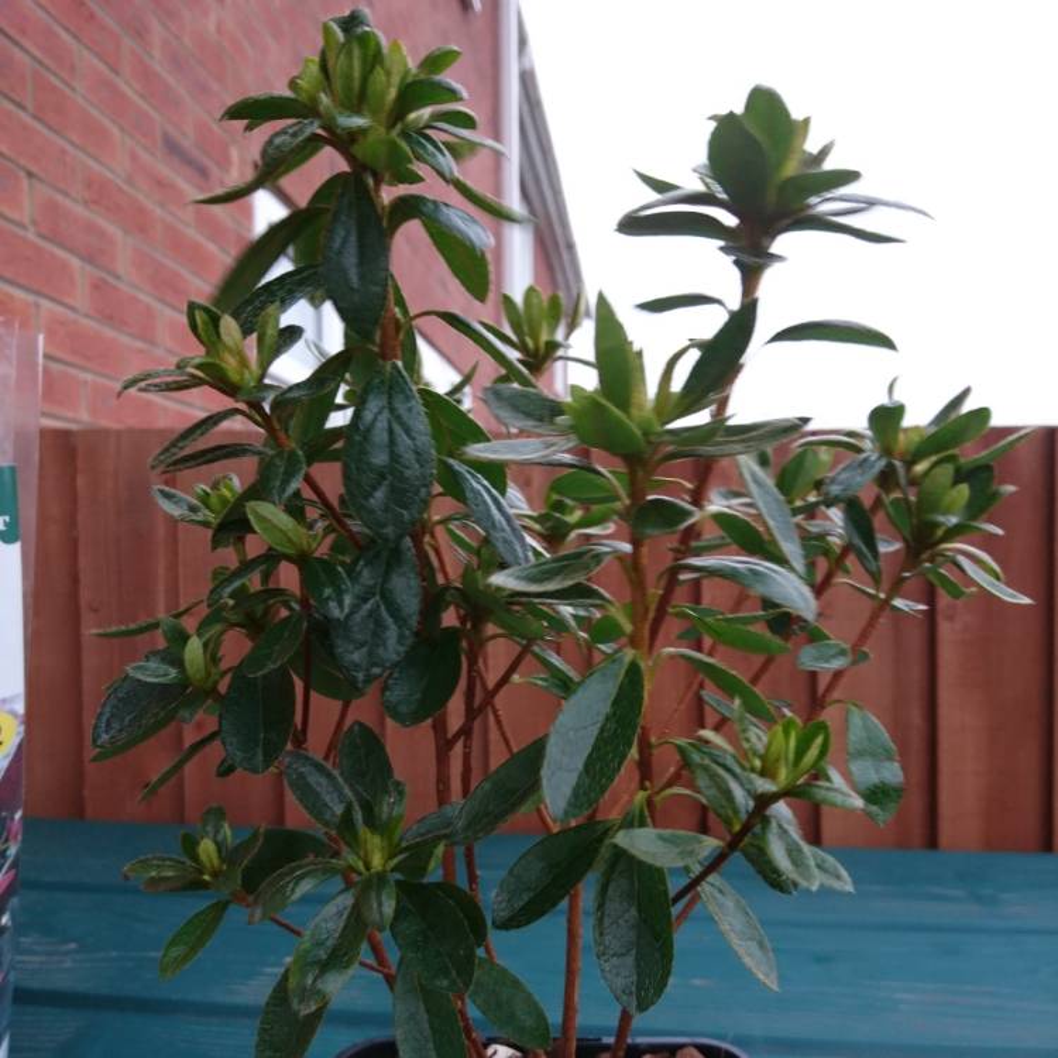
the red brick at (75, 119) depth (from camera): 1.8 meters.
direct distance the spot at pixel (51, 461)–the spot at pixel (100, 229): 0.4 meters.
distance from camera to the spot at pixel (161, 586): 1.9 meters.
spatial distance the red brick at (75, 119) to the spot at pixel (161, 586): 0.7 meters.
the spot at pixel (146, 138) depth value: 2.0 meters.
the spot at pixel (51, 461) z distance from camera: 1.8 meters.
